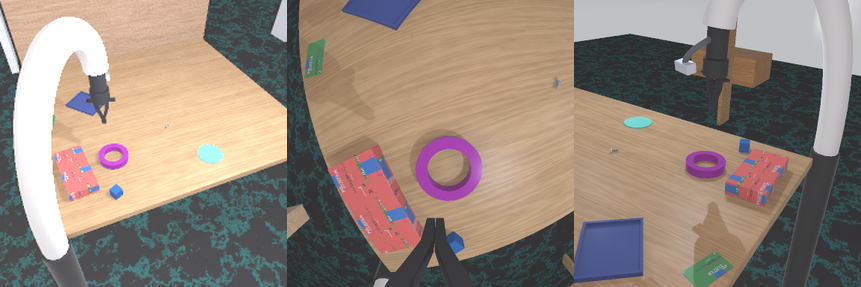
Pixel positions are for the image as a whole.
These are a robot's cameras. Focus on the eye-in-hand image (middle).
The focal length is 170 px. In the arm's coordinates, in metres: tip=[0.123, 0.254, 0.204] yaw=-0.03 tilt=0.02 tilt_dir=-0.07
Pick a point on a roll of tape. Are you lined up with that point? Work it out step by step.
Roll of tape: pixel (456, 188)
Where the gripper would land: (437, 163)
Offset right in the picture ≈ 0.034 m
Offset up in the picture ≈ -0.042 m
Picture right, in the arm's axes = (cos(yaw), sin(yaw)) = (cos(-0.03), sin(-0.03)) = (1.000, -0.030)
Picture up, in the arm's axes = (-sin(yaw), cos(yaw)) = (0.030, 1.000)
Move = offset right · picture right + offset up · picture up = 0.034 · (1.000, -0.030) + (-0.042) · (0.030, 1.000) = (0.033, -0.043) m
New position = tip + move = (0.123, 0.254) + (0.033, -0.043) = (0.156, 0.211) m
Length of the move = √(0.033² + (-0.043)²) = 0.054 m
Lined up (within 0.02 m)? 0.054 ≥ 0.02, so no
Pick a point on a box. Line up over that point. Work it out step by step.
Box: pixel (377, 200)
Where the gripper would land: (437, 163)
Offset right in the picture ≈ -0.108 m
Offset up in the picture ≈ -0.059 m
Picture right, in the arm's axes = (cos(yaw), sin(yaw)) = (cos(-0.03), sin(-0.03)) = (1.000, -0.030)
Picture up, in the arm's axes = (-sin(yaw), cos(yaw)) = (0.030, 1.000)
Move = offset right · picture right + offset up · picture up = -0.108 · (1.000, -0.030) + (-0.059) · (0.030, 1.000) = (-0.110, -0.056) m
New position = tip + move = (0.123, 0.254) + (-0.110, -0.056) = (0.013, 0.198) m
Length of the move = √((-0.110)² + (-0.056)²) = 0.123 m
Lined up already (within 0.02 m)? 0.123 ≥ 0.02, so no
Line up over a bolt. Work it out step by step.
Bolt: pixel (558, 81)
Where the gripper would land: (437, 163)
Offset right in the picture ≈ 0.251 m
Offset up in the picture ≈ 0.167 m
Picture right, in the arm's axes = (cos(yaw), sin(yaw)) = (cos(-0.03), sin(-0.03)) = (1.000, -0.030)
Picture up, in the arm's axes = (-sin(yaw), cos(yaw)) = (0.030, 1.000)
Move = offset right · picture right + offset up · picture up = 0.251 · (1.000, -0.030) + 0.167 · (0.030, 1.000) = (0.256, 0.159) m
New position = tip + move = (0.123, 0.254) + (0.256, 0.159) = (0.379, 0.413) m
Length of the move = √(0.256² + 0.159²) = 0.301 m
Lined up already (within 0.02 m)? 0.301 ≥ 0.02, so no
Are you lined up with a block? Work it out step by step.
Block: pixel (455, 242)
Where the gripper would land: (437, 163)
Offset right in the picture ≈ 0.035 m
Offset up in the picture ≈ -0.160 m
Picture right, in the arm's axes = (cos(yaw), sin(yaw)) = (cos(-0.03), sin(-0.03)) = (1.000, -0.030)
Picture up, in the arm's axes = (-sin(yaw), cos(yaw)) = (0.030, 1.000)
Move = offset right · picture right + offset up · picture up = 0.035 · (1.000, -0.030) + (-0.160) · (0.030, 1.000) = (0.030, -0.161) m
New position = tip + move = (0.123, 0.254) + (0.030, -0.161) = (0.153, 0.093) m
Length of the move = √(0.030² + (-0.161)²) = 0.164 m
Lined up (within 0.02 m)? 0.164 ≥ 0.02, so no
